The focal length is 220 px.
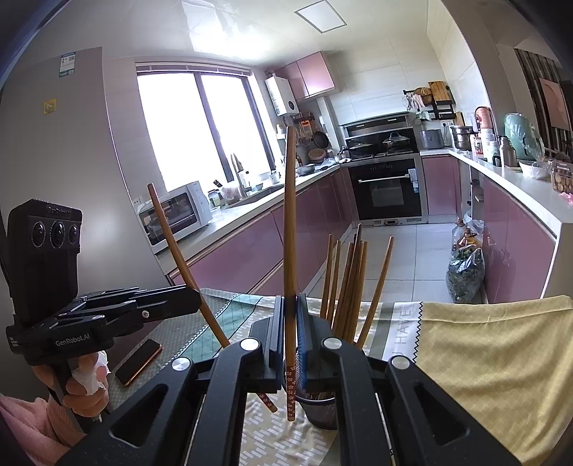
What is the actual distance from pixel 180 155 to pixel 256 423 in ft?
5.738

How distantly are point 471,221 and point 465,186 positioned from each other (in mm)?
398

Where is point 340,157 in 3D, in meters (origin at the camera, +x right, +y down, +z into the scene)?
(0.650, -1.114, 2.478)

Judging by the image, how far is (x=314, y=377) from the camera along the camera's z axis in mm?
67

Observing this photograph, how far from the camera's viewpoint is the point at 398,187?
206.7cm

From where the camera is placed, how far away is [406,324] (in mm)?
306

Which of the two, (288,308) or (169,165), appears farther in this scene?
(169,165)

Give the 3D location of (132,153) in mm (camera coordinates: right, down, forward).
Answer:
(-995, -607, 1062)

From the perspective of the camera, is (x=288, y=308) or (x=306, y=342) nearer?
(x=306, y=342)

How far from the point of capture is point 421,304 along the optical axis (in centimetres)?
31.9

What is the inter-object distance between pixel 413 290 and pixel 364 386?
1544mm

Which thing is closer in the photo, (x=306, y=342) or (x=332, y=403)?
(x=306, y=342)

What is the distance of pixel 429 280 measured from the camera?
1.344 meters

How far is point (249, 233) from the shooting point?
114.1cm

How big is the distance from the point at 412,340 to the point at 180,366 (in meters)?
0.327

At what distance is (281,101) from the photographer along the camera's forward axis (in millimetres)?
2162

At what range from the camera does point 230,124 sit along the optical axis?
193.0 centimetres

